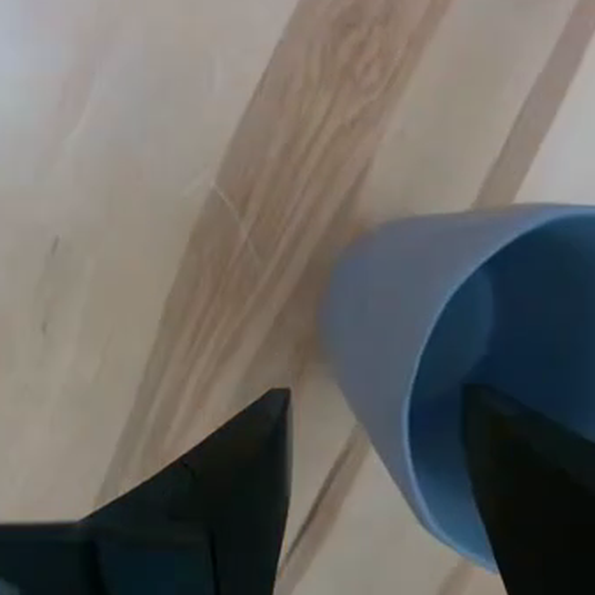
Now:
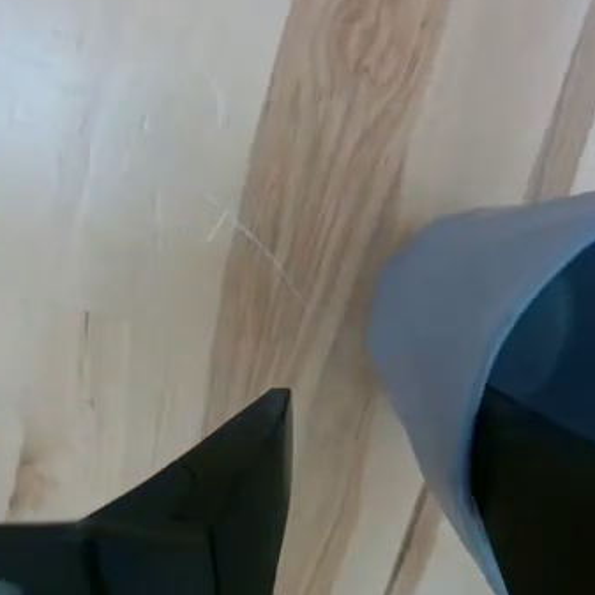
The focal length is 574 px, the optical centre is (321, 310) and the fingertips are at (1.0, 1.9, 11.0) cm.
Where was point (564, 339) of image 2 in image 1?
[489, 328]
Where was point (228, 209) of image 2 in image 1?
[208, 170]
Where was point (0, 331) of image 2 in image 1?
out of view
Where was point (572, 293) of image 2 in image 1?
[493, 288]
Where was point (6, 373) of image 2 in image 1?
out of view
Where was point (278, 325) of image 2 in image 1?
[233, 285]
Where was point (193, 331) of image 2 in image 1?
[154, 275]
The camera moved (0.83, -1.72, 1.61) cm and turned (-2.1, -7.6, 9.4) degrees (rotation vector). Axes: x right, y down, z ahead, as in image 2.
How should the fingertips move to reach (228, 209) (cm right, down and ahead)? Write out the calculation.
Match in image 1: (208, 170)
Lens distortion: small
Corrected for the turn = (208, 170) rotated by (2.1, 7.6, -9.4) degrees = (262, 165)
Shift in y = 165 − 209 = -44 px
Pixels from centre = 165 − 310 = -145 px
Depth = (focal length × move down − pixels from centre × move ahead) / shift = (574 × (-1.72) − (-145) × 1.61) / (-44) = (-987.28 − (-233.45)) / (-44) = -753.83 / (-44) = 17.1 cm
Right of the camera = (x − centre x) × depth / focal length = (228 − 321) × 17.1 / 574 = -2.8 cm
Down from the camera = (y − centre y) × depth / focal length = (209 − 310) × 17.1 / 574 = -3.0 cm
Offset = (right, down, depth) − fingertips = (-2.8, -3.0, 17.1) − (1.0, 1.9, 11.0) = (-3.8, -4.9, 6.1) cm
Between the fingers? no
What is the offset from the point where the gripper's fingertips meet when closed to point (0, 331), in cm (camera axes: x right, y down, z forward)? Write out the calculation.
Match in image 1: out of view, so can't triangulate
Depth ≈ 16.3 cm
Right of the camera = (x − centre x) × depth / focal length = (0 − 321) × 16.3 / 574 = -9.1 cm
Down from the camera = (y − centre y) × depth / focal length = (331 − 310) × 16.3 / 574 = 0.6 cm
Offset = (right, down, depth) − fingertips = (-9.1, 0.6, 16.3) − (1.0, 1.9, 11.0) = (-10.1, -1.3, 5.3) cm
Between the fingers? no
